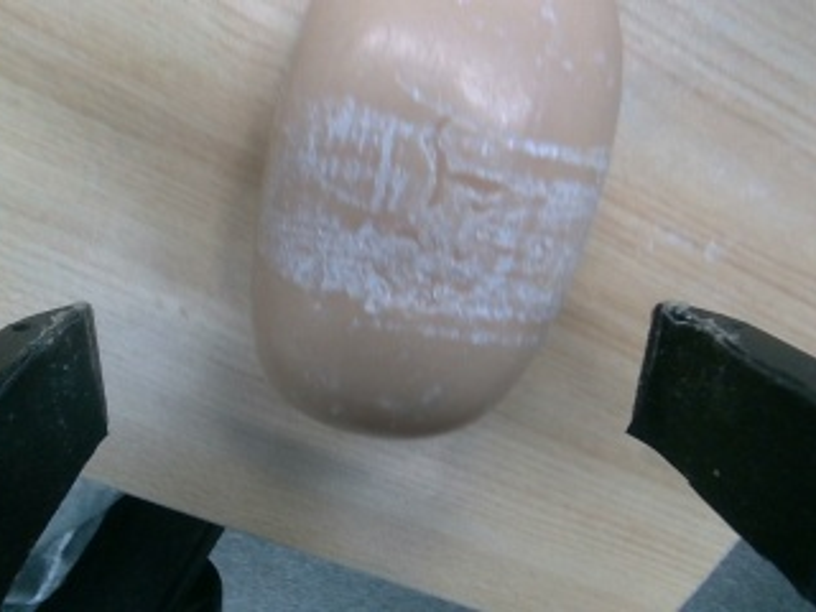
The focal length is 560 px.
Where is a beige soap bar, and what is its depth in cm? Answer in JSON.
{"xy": [444, 116], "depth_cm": 8.2}
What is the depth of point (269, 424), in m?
0.130
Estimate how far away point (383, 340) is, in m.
0.093
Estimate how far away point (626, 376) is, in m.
0.128
